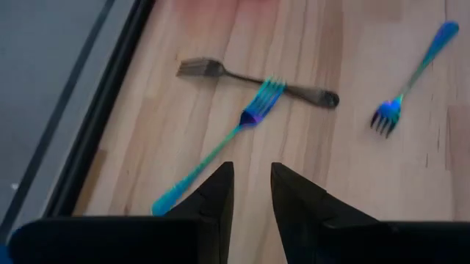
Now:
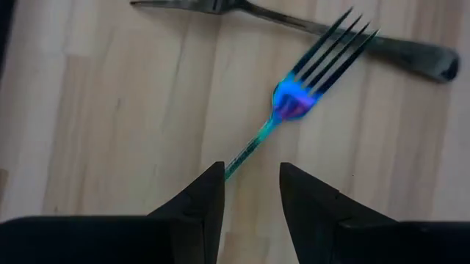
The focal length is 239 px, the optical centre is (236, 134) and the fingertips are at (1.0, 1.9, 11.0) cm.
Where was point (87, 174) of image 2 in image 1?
[145, 155]
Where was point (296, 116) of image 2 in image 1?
[252, 125]
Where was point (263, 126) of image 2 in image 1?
[234, 130]
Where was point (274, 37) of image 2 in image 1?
[242, 88]
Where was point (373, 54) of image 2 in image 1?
[293, 95]
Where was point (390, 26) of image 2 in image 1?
[303, 79]
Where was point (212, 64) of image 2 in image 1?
[211, 102]
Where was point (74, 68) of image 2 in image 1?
[146, 104]
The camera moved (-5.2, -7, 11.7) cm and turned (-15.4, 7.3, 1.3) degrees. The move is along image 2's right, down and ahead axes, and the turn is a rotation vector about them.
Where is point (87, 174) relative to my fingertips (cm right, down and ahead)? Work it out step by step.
Same point in image 1: (145, 155)
Lens distortion: small
With the camera's turn undone = (145, 155) rotated by (15.4, -7.3, -1.3) degrees = (106, 92)
Disparity in y = 92 - 174 = -82 px
Pixels from centre = 92 - 134 = -42 px
Depth = (focal length * move down - pixels from centre * move ahead) / disparity = (239 * (-7) - (-42) * 11.7) / (-82) = (-1673 - (-491.4)) / (-82) = -1181.6 / (-82) = 14.4 cm
Right of the camera ≈ -9.1 cm
Down from the camera ≈ 2.5 cm
From the fingertips = (right, down, depth) - fingertips = (-9.1, 2.5, 14.4) - (1.0, 1.9, 11.0) = (-10.1, 0.6, 3.4) cm
Between the fingers? no
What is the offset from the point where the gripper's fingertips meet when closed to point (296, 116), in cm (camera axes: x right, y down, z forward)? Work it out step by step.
Same point in image 1: (252, 125)
Lens distortion: small
With the camera's turn undone = (252, 125) rotated by (15.4, -7.3, -1.3) degrees = (220, 58)
Disparity in x = 220 - 296 = -76 px
Pixels from centre = 220 - 236 = -16 px
Depth = (focal length * move right - pixels from centre * move ahead) / disparity = (239 * (-5.2) - (-16) * 11.7) / (-76) = (-1242.8 - (-187.2)) / (-76) = -1055.6 / (-76) = 13.9 cm
Right of the camera = (x - centre x) * depth / focal length = (296 - 236) * 13.9 / 239 = 3.5 cm
Down from the camera = (y - centre y) * depth / focal length = (116 - 134) * 13.9 / 239 = -1.0 cm
From the fingertips = (right, down, depth) - fingertips = (3.5, -1.0, 13.9) - (1.0, 1.9, 11.0) = (2.5, -2.9, 2.9) cm
Between the fingers? no
